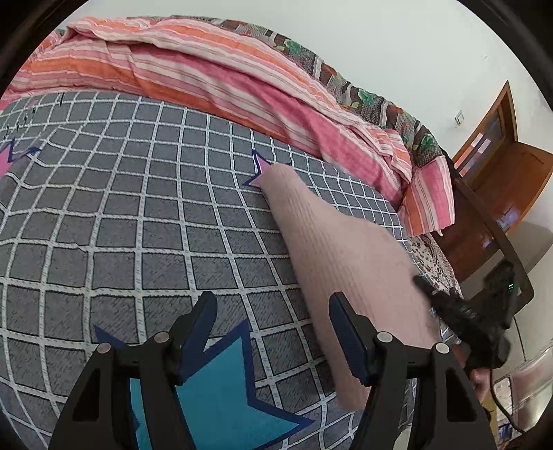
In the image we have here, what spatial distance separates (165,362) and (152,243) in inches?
4.86

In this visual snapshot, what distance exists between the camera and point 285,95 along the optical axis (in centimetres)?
36.4

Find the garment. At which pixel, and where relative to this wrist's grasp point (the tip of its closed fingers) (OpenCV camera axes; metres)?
(339, 256), offset (0.065, -0.019, 0.072)

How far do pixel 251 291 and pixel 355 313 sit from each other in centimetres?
10.5

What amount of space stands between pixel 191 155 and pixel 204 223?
0.131 m

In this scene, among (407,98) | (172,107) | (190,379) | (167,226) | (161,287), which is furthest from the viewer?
(407,98)

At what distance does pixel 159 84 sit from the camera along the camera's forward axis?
27.8 centimetres

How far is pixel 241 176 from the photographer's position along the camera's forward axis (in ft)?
1.018

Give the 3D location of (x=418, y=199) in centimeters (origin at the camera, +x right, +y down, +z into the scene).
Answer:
(44.4, -12.6, 53.0)

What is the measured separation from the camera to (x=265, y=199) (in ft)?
0.973

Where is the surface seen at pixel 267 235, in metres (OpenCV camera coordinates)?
(-0.006, -0.006, 0.245)

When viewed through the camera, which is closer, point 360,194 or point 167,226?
point 167,226

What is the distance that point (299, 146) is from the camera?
446mm

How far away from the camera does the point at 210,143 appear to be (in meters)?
0.298

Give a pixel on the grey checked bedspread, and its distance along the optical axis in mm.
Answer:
(138, 215), 170 mm

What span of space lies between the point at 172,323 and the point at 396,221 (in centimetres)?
57.7

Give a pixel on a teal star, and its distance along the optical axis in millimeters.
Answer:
(221, 391), 114 millimeters

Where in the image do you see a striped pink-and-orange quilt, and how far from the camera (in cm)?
[207, 69], 29.2 cm

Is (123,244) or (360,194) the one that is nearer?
(123,244)

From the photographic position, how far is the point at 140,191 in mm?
191

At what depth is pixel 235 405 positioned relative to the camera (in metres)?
0.112
